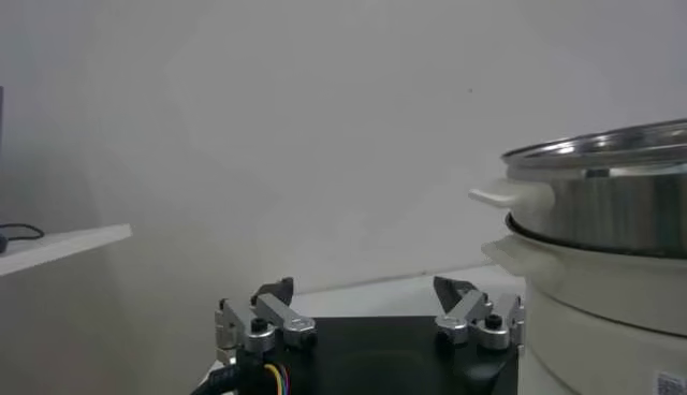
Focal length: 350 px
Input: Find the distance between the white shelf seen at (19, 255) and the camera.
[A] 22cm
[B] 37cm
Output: B
